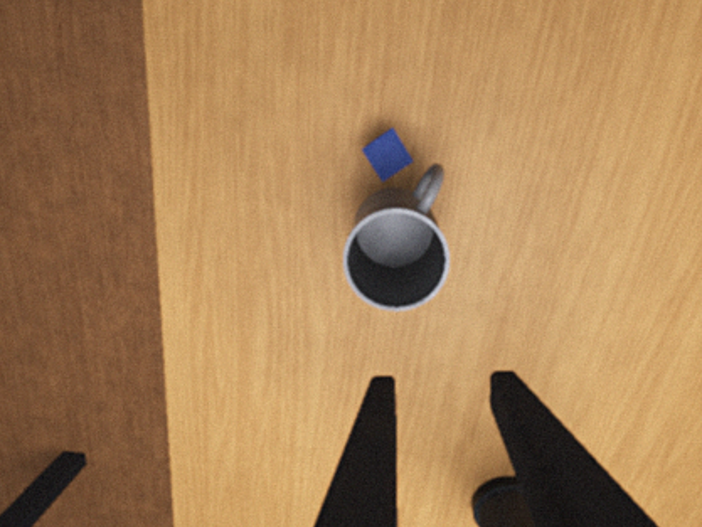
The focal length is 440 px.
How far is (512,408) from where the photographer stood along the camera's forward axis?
87 mm

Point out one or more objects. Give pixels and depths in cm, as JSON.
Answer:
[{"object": "mug", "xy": [398, 246], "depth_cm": 44.2}, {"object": "cube", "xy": [388, 154], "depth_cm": 38.8}]

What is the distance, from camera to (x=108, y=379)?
1469mm

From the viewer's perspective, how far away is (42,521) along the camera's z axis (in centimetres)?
168.8

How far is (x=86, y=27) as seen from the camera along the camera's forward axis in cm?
116.1

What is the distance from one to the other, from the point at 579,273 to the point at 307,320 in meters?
0.297

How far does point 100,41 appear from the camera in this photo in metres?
1.167

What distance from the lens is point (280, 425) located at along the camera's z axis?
526mm

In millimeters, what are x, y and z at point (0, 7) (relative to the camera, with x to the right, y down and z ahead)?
(-798, -583, 1167)

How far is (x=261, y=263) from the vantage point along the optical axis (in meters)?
0.464

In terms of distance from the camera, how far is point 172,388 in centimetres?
52.1

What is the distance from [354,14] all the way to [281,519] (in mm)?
592

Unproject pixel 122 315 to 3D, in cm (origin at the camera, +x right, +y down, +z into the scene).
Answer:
(-67.6, 16.7, 139.3)

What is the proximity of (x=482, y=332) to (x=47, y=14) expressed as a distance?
127.1 cm

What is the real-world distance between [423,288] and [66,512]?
1.930m
